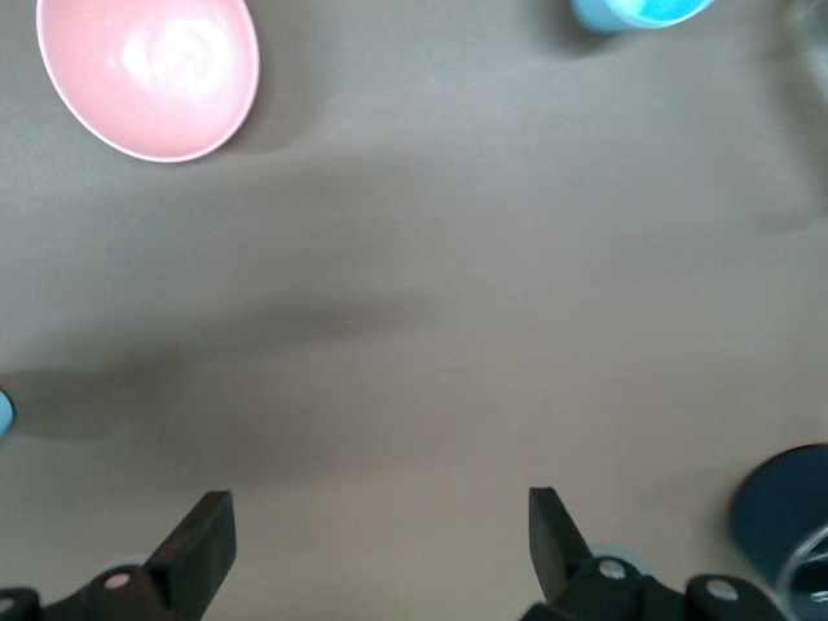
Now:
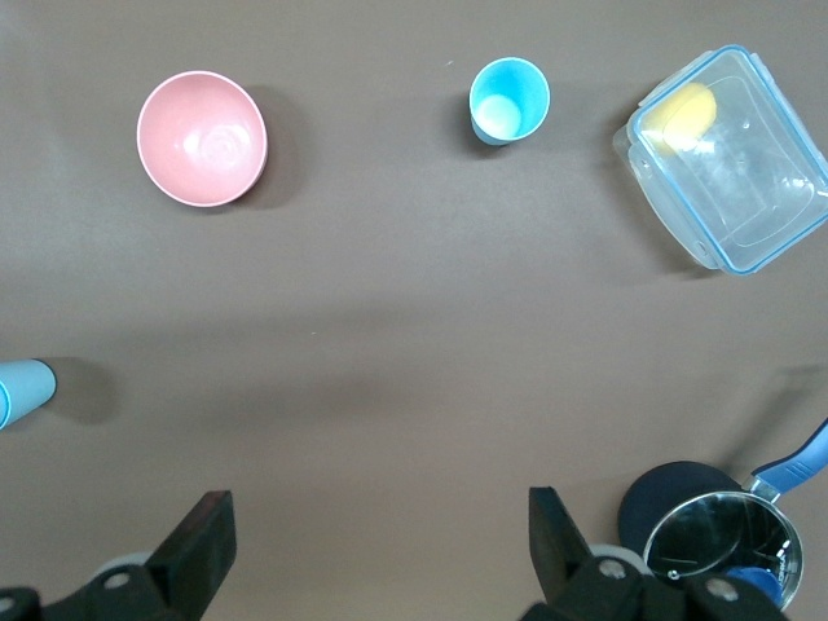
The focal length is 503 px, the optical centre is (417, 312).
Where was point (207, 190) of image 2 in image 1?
[173, 134]
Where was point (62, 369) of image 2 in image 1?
[16, 388]
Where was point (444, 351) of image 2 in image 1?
[524, 331]
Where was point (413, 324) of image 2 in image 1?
[483, 299]
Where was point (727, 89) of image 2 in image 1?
out of view
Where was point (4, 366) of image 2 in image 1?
out of view
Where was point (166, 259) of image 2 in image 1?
[129, 234]
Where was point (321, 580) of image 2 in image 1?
[379, 588]
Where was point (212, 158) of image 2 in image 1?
[173, 77]
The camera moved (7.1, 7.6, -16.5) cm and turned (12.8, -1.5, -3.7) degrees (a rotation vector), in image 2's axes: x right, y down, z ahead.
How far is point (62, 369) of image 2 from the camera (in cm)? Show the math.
Match in image 1: (16, 388)
Lens distortion: small
Corrected for the turn = (16, 388) rotated by (-12.8, 1.5, 3.7) degrees = (8, 479)
Disparity in y = 479 − 369 = 110 px
Pixels from centre = 479 − 312 = 167 px
Depth = (focal length × move down − pixels from centre × move ahead) ÷ disparity = (503 × 7.6 − 167 × (-16.5)) ÷ 110 = (3822.8 − (-2755.5)) ÷ 110 = 6578.3 ÷ 110 = 59.8 cm
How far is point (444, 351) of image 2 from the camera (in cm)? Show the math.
Match in image 1: (524, 331)
Lens distortion: small
Corrected for the turn = (524, 331) rotated by (-12.8, 1.5, 3.7) degrees = (537, 455)
Disparity in y = 455 − 351 = 104 px
Pixels from centre = 455 − 312 = 143 px
Depth = (focal length × move down − pixels from centre × move ahead) ÷ disparity = (503 × 7.6 − 143 × (-16.5)) ÷ 104 = (3822.8 − (-2359.5)) ÷ 104 = 6182.3 ÷ 104 = 59.4 cm
